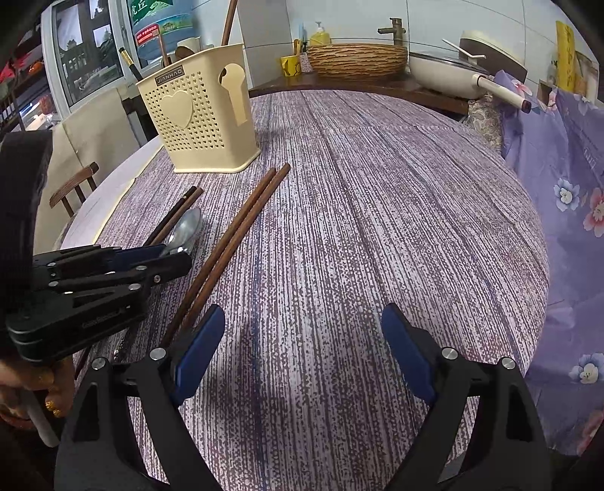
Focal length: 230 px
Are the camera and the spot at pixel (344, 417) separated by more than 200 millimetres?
No
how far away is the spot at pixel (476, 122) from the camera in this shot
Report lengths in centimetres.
47.7 centimetres
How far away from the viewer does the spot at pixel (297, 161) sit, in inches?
10.4 inches
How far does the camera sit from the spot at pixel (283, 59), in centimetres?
82.0 centimetres
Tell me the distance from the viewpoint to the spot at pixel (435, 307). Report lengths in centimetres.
12.8 centimetres
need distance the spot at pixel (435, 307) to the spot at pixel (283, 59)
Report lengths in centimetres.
113.6 centimetres
